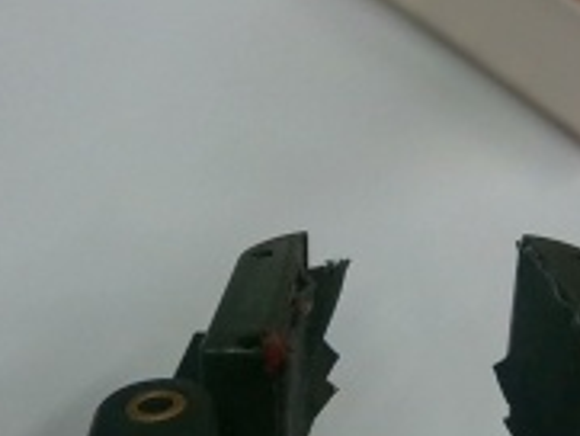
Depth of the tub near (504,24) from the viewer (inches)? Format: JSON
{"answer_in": 10.3}
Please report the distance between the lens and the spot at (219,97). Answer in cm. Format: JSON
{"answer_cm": 24.8}
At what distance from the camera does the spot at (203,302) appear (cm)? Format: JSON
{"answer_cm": 19.5}
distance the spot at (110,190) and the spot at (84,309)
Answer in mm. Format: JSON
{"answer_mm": 41}
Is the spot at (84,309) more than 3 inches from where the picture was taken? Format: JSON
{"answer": true}
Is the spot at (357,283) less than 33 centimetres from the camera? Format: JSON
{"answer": true}
